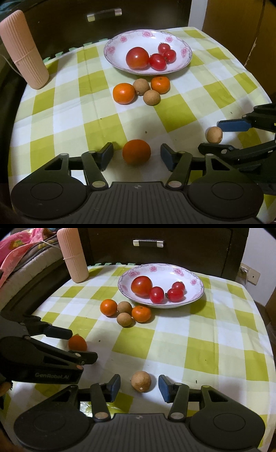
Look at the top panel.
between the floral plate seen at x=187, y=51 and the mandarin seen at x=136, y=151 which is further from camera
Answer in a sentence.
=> Of the floral plate seen at x=187, y=51 and the mandarin seen at x=136, y=151, the one farther from the camera is the floral plate.
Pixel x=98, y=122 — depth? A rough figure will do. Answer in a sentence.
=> The distance between the lens and pixel x=98, y=122 is 18 cm.
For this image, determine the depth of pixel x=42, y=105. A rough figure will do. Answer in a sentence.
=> The camera is separated from pixel x=42, y=105 by 20 cm.
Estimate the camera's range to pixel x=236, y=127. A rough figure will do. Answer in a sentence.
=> Pixel x=236, y=127 appears at a camera distance of 13 cm.
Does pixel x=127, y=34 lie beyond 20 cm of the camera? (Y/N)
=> Y
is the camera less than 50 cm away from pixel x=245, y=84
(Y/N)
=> Y
